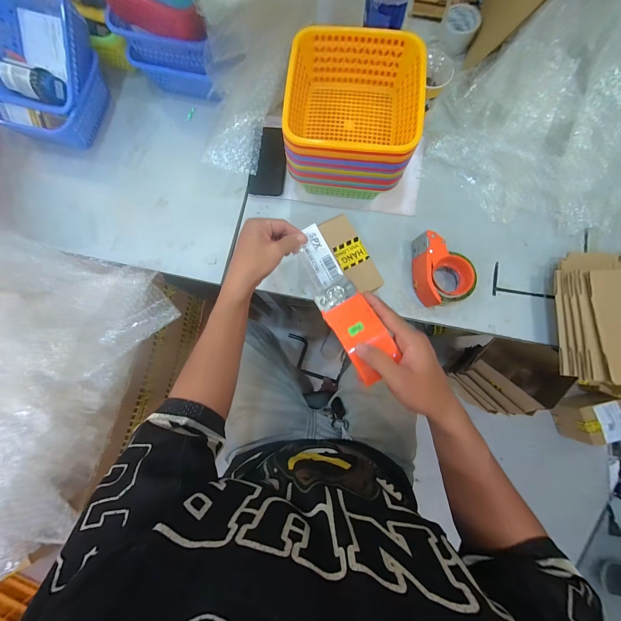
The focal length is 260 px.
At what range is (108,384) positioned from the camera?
51.1 centimetres

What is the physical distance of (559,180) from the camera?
20.68 inches

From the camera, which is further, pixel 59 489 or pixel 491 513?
pixel 59 489

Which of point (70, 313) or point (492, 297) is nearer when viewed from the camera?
point (70, 313)

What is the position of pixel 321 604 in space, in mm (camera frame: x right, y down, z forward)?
(8, 213, 190)

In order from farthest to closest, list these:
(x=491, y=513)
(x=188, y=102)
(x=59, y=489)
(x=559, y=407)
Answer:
1. (x=559, y=407)
2. (x=188, y=102)
3. (x=59, y=489)
4. (x=491, y=513)

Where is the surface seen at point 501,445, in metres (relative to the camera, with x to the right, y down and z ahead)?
(1.031, 0.727, 1.409)

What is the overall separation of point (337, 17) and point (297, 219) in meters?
0.37

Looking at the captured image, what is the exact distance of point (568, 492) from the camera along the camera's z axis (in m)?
1.25

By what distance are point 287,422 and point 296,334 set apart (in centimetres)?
75.5

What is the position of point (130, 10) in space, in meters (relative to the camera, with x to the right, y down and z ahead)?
(-0.341, -0.567, 0.494)

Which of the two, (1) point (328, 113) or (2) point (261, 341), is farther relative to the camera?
(2) point (261, 341)

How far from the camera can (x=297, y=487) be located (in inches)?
13.43

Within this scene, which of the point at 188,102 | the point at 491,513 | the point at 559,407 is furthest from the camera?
the point at 559,407

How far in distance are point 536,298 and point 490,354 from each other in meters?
0.56

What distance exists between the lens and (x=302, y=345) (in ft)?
4.02

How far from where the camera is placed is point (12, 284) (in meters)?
0.49

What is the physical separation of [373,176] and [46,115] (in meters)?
0.72

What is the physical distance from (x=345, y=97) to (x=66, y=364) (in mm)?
715

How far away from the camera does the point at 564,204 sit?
0.55 metres

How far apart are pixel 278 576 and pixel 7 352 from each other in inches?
21.60

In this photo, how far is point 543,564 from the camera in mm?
286

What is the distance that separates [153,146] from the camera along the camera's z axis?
63.8 centimetres
